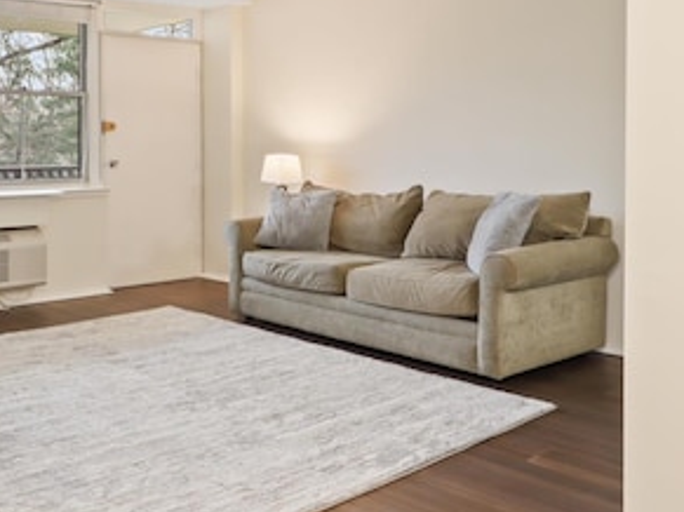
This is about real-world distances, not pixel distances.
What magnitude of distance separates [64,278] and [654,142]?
194 inches

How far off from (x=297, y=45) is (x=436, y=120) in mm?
1454

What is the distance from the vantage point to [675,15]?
205 centimetres

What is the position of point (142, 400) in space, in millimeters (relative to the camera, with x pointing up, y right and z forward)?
(-634, -899, 3684)

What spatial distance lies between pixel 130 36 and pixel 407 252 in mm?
3049

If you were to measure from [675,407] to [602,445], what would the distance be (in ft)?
4.20

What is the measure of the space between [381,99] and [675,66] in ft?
12.6

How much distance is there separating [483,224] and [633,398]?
237 cm

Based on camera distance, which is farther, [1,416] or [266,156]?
[266,156]

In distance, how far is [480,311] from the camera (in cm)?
411

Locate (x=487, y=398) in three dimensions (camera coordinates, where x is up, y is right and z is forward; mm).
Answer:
(-624, 645, 3901)

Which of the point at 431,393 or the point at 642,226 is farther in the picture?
the point at 431,393

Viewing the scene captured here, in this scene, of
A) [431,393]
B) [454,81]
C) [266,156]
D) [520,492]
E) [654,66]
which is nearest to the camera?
[654,66]

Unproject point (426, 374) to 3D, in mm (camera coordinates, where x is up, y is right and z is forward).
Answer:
(-573, 408, 4252)

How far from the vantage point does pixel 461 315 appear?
4.24 m

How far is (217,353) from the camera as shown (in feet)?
14.9

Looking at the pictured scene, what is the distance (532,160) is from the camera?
5.09 m

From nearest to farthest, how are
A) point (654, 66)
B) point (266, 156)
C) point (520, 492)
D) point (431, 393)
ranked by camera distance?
point (654, 66)
point (520, 492)
point (431, 393)
point (266, 156)

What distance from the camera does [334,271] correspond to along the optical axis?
190 inches

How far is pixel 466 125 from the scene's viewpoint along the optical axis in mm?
5373

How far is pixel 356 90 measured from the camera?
234 inches

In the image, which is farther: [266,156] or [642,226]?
[266,156]

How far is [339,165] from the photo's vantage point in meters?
6.14
